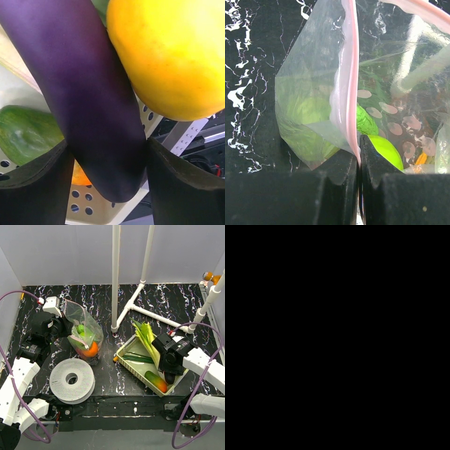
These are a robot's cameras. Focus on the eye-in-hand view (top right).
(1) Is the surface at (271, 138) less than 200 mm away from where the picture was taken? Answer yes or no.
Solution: no
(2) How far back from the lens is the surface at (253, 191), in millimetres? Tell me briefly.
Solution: The camera depth at the surface at (253, 191) is 33 mm.
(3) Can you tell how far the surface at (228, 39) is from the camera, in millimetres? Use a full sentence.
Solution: The z-distance from the camera to the surface at (228, 39) is 392 mm.
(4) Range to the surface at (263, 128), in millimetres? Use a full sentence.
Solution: From the viewpoint of this photo, the surface at (263, 128) is 364 mm away.
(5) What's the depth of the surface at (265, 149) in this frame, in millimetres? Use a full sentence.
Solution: Judging by eye, the surface at (265, 149) is 356 mm from the camera.
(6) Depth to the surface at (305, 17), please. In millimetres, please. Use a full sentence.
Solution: Along the camera's viewing axis, the surface at (305, 17) is 439 mm out.
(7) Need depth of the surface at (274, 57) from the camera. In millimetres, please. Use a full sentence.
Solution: Measured from the camera, the surface at (274, 57) is 401 mm away.
